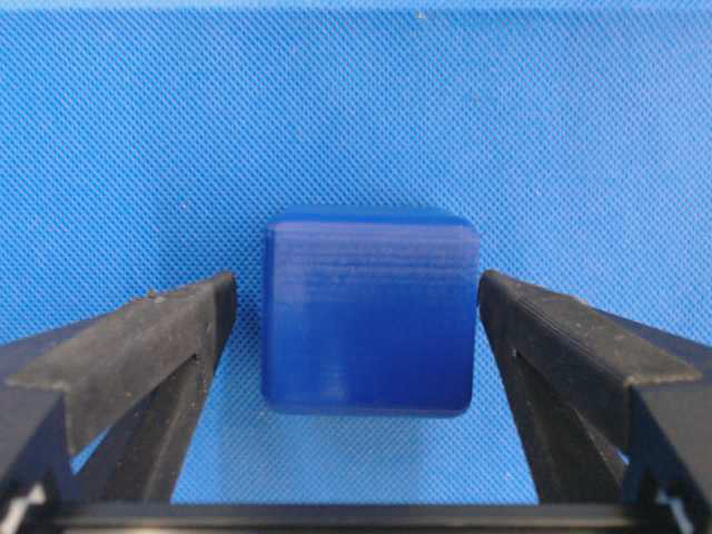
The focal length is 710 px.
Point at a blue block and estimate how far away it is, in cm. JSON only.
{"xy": [369, 317], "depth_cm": 13.8}
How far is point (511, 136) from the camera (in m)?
0.171
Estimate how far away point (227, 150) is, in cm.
17.2
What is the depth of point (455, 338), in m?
0.139
